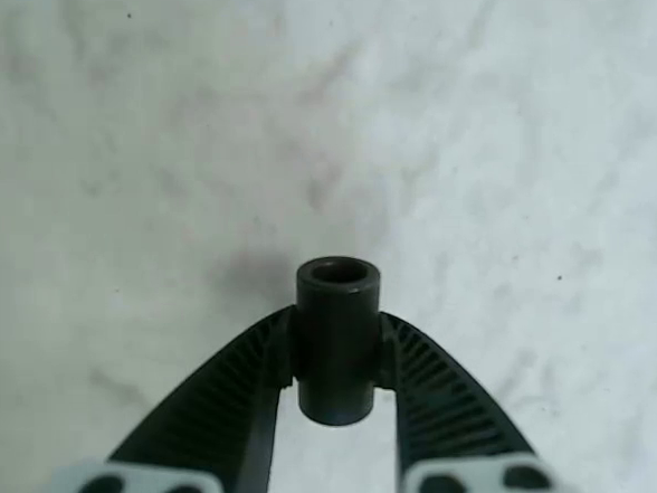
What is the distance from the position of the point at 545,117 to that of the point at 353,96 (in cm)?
5.5

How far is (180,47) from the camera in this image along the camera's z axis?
13.5cm

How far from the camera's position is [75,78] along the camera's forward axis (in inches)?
5.27

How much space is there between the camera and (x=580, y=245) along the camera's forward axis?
0.481ft

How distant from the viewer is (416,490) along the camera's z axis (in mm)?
72

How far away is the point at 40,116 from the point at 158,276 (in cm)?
5.0

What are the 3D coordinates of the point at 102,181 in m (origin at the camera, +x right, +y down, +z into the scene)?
(-0.060, -0.017, 0.137)

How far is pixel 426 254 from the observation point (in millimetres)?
144

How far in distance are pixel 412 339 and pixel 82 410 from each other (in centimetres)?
9.4

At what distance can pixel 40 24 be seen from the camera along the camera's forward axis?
0.433 feet

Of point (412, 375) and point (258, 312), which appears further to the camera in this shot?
point (258, 312)

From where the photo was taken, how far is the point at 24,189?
136mm

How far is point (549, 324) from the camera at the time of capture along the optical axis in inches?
5.84

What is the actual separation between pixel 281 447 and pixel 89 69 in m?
0.116

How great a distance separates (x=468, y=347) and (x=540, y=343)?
0.022 meters

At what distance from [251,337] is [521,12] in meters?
0.113

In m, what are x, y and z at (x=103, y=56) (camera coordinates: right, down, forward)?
(-0.058, -0.049, 0.134)

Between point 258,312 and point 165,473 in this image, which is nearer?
point 165,473

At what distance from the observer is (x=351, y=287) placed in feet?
0.367

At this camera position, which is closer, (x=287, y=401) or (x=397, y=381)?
(x=397, y=381)

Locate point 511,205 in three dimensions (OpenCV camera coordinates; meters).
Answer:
(0.053, -0.012, 0.144)
